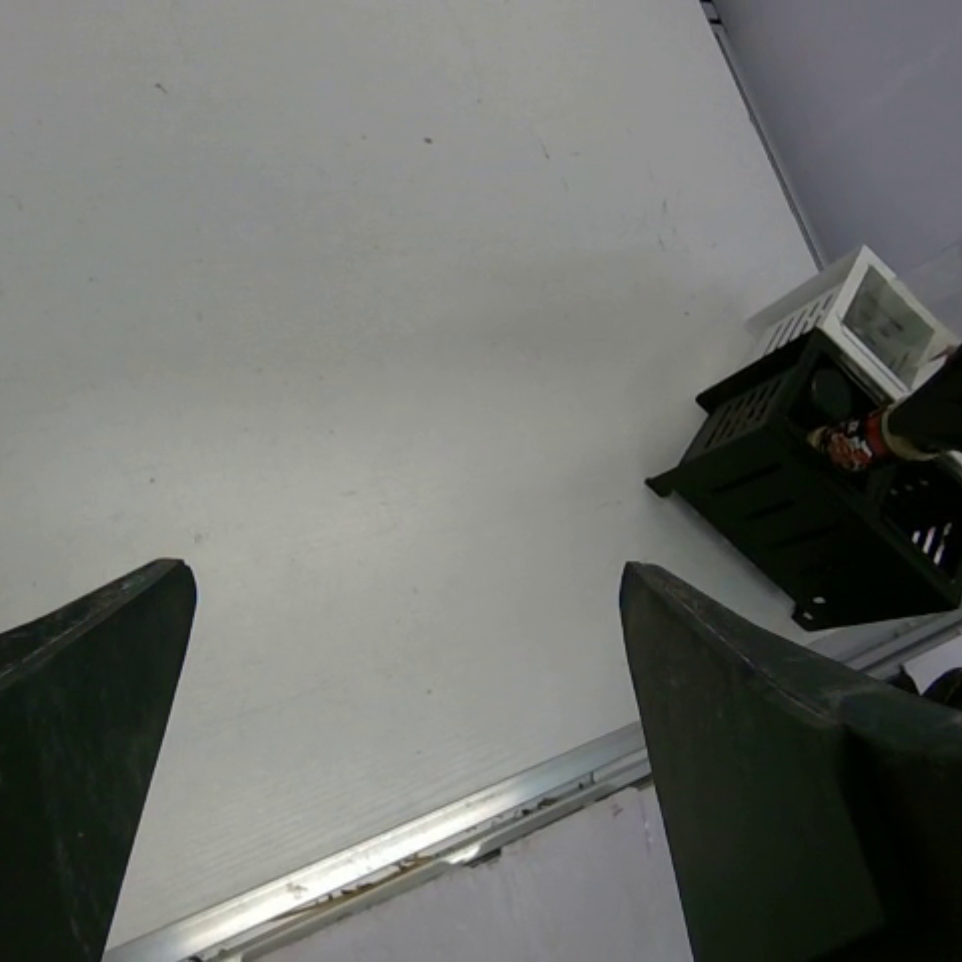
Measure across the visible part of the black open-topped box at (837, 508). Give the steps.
Real size ≈ 23.2 cm
Endpoints: (713, 387), (941, 610)
Size in the image = √((941 − 713)² + (610 − 387)²) = 319 px
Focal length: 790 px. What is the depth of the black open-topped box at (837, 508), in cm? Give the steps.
Depth = focal length × real size ÷ size in the image = 790 × 23.2 ÷ 319 = 57.5 cm
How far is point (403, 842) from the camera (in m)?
0.48
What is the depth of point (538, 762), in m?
0.52
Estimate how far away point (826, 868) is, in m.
0.07
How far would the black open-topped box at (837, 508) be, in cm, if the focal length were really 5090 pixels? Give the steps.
Depth = focal length × real size ÷ size in the image = 5090 × 23.2 ÷ 319 = 370.2 cm
